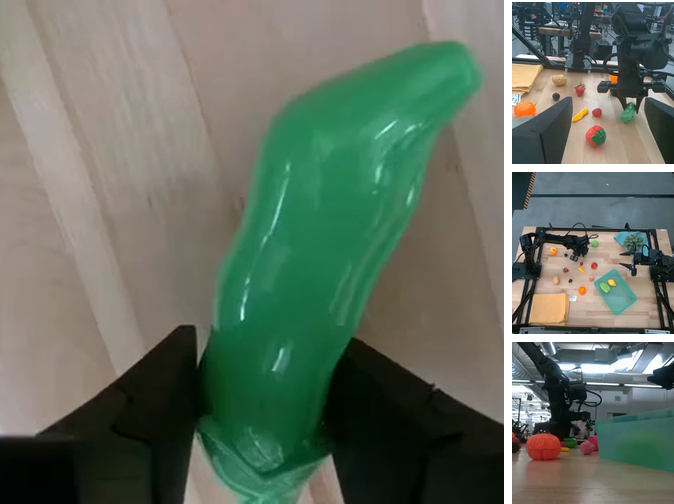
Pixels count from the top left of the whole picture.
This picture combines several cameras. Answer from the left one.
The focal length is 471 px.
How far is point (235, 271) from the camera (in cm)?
8.0
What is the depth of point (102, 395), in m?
0.069
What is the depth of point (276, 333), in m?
0.079
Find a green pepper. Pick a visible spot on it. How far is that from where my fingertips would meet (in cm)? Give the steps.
Where the fingertips would meet: pixel (260, 347), depth ≈ 11.0 cm
Green pepper: pixel (329, 276), depth ≈ 7.6 cm
Forward = object depth − fingertip depth = 7.6 − 11.0 = -3.4 cm
Right of the fingertips ≈ 0.8 cm
Down from the fingertips ≈ -1.7 cm
Distance = √(forward² + right² + down²) = √((-3.4)² + 0.8² + (-1.7)²) = 3.9 cm
